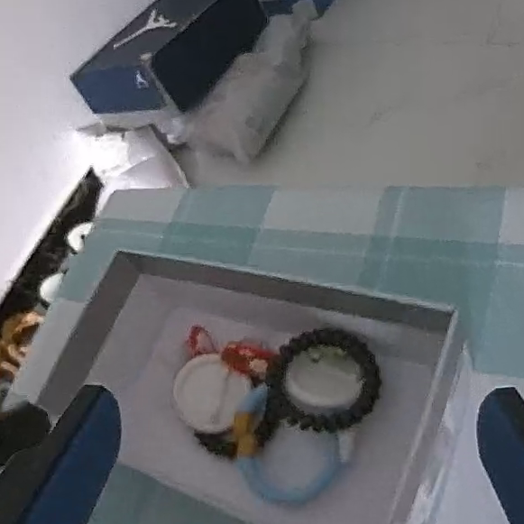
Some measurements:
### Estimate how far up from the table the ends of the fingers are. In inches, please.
Roughly 4.8 inches

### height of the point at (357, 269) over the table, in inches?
Roughly 0.0 inches

